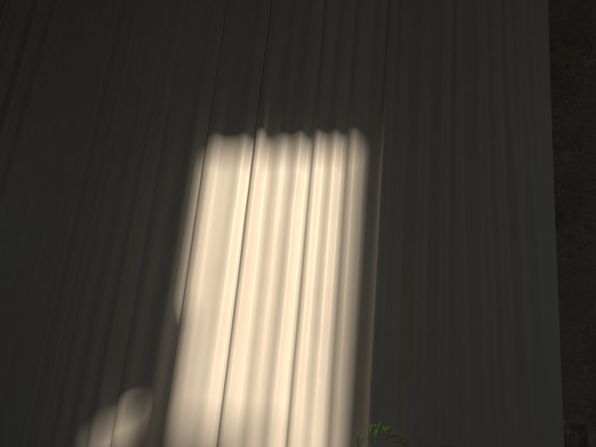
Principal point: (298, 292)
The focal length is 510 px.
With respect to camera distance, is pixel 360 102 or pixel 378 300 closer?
pixel 378 300

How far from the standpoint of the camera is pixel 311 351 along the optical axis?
4896mm

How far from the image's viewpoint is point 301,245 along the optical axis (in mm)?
5263

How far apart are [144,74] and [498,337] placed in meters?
5.04

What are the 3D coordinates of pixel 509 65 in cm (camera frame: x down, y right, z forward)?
(-231, 215, 521)

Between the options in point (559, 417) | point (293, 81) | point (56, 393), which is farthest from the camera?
point (293, 81)

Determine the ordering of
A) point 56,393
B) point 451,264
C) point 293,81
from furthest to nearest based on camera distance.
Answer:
point 293,81, point 56,393, point 451,264

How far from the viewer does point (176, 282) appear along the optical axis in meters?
5.42

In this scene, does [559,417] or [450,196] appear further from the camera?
[450,196]

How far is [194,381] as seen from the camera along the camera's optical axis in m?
5.08

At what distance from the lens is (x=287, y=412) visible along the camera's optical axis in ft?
15.9

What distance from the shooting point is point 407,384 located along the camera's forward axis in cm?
461

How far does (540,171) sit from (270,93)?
9.74 ft

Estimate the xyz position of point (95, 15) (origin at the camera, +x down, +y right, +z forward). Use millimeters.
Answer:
(-3615, -2637, 6669)

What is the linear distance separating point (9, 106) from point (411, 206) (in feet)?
17.6

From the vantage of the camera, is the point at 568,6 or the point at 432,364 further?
the point at 568,6

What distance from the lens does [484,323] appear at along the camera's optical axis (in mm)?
4591

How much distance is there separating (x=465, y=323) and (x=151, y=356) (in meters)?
3.11

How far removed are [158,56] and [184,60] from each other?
1.36 feet

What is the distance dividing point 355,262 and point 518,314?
1.55 meters

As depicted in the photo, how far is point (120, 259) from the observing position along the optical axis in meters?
5.64

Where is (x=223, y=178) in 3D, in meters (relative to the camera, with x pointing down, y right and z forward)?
(-1.25, -0.82, 5.62)

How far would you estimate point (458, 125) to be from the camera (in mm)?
5145
